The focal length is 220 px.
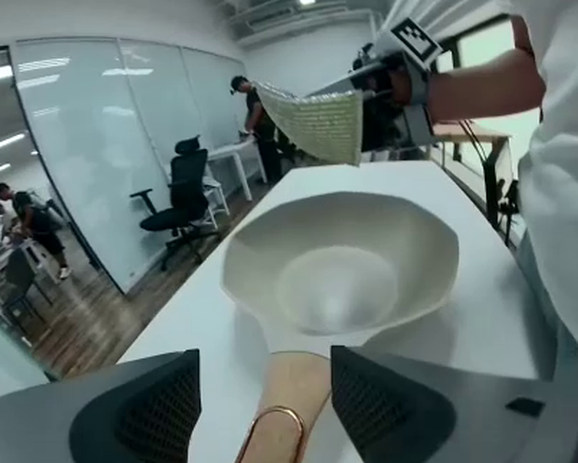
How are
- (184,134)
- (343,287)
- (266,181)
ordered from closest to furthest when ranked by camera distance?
(343,287) < (184,134) < (266,181)

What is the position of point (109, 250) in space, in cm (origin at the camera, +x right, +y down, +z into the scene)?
(-159.9, 15.1, 155.8)

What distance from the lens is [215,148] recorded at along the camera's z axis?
3.175 m

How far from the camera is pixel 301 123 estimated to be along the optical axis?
0.680 ft

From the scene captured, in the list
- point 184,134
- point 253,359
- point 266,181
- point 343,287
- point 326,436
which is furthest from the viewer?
point 266,181

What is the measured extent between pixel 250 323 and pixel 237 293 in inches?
2.91

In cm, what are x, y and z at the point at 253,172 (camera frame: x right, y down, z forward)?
(-70.6, -118.9, 423.2)

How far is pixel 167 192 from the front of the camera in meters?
2.247

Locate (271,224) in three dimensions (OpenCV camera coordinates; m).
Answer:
(-0.031, -0.013, 0.389)

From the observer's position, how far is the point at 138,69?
1.746 meters

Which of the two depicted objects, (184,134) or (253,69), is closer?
(184,134)

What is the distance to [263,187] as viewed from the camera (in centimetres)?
340.9

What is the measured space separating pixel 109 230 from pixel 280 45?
16.036ft

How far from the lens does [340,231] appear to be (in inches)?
15.89

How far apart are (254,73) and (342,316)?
5513mm

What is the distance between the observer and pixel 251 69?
4246 mm

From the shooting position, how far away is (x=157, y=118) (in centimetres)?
207.2

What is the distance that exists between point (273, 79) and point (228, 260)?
5306mm

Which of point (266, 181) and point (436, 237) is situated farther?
point (266, 181)

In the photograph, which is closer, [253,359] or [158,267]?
[253,359]

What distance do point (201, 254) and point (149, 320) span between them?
82.4 cm

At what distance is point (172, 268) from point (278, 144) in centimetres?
338.2

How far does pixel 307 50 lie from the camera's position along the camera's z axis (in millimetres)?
3916
